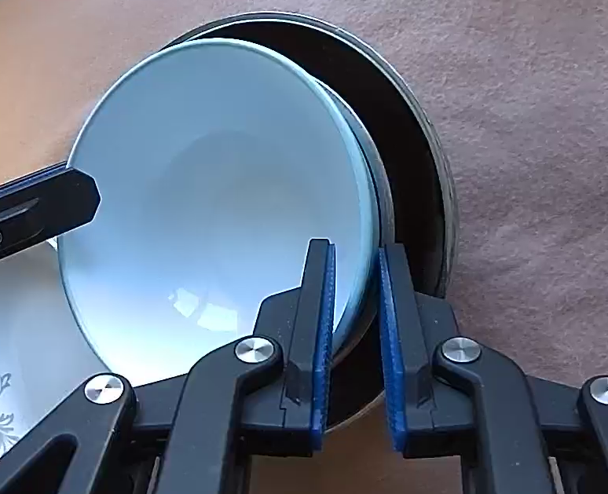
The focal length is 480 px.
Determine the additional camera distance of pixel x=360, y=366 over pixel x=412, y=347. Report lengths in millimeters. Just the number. 44
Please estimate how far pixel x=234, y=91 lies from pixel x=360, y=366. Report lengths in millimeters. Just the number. 87
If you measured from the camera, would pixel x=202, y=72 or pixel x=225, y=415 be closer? pixel x=225, y=415
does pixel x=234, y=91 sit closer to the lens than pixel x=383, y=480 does yes
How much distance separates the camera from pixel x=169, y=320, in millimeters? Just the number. 166
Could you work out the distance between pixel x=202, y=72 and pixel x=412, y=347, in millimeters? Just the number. 102
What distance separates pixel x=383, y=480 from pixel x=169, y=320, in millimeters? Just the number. 117
